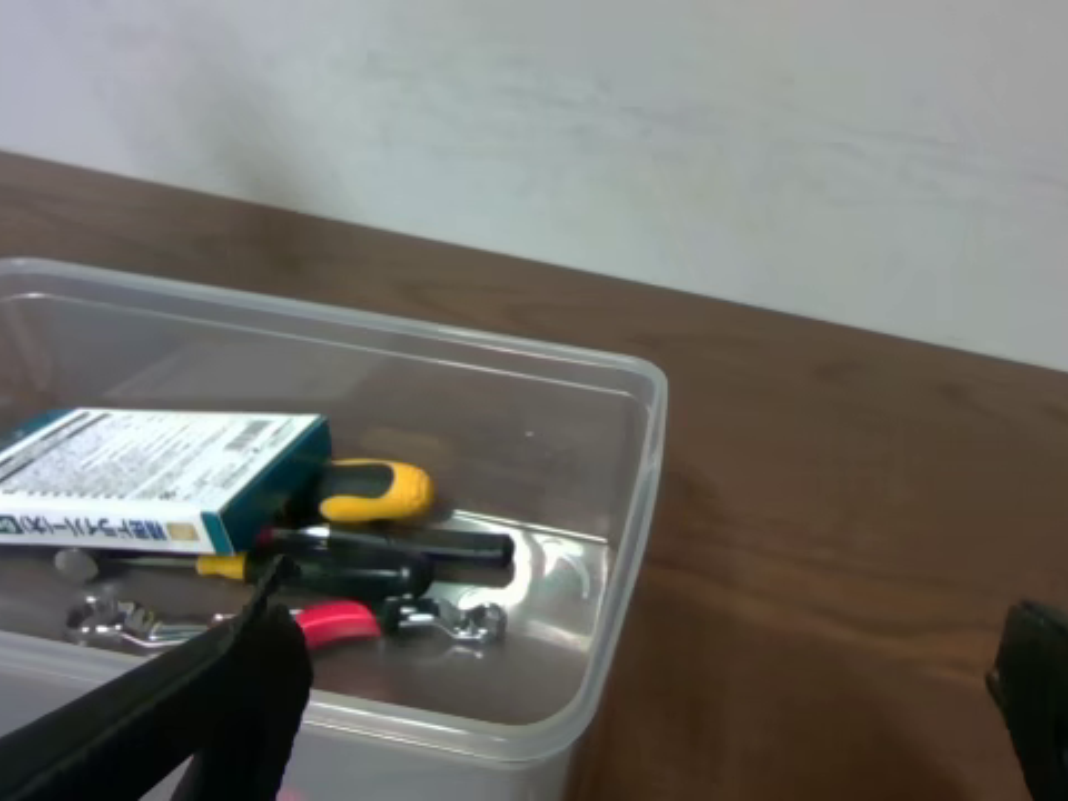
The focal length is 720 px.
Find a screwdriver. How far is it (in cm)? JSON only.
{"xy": [368, 488], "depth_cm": 32.5}
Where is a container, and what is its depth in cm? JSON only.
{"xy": [526, 419], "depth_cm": 32.9}
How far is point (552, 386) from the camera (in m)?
0.317
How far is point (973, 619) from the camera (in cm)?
33.8
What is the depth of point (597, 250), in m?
0.619
